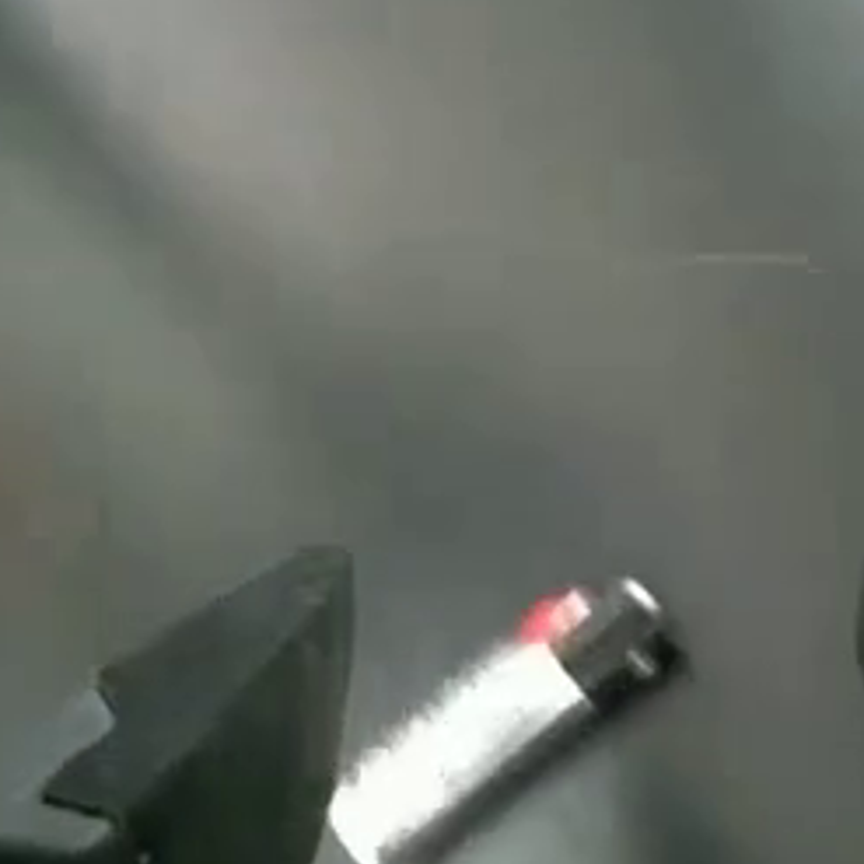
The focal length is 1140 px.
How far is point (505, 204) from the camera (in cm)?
20.7
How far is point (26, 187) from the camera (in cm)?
26.5
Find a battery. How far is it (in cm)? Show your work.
Pixel: (589, 655)
Edges: (463, 672), (527, 763)
Span in pixels = sqrt((527 - 463)^2 + (763 - 672)^2) = 111 px
Physical span ≈ 1.5 cm
Depth = focal length * physical span / span in pixels = 1140 * 1.5 / 111 = 15.4 cm
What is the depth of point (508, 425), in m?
0.183
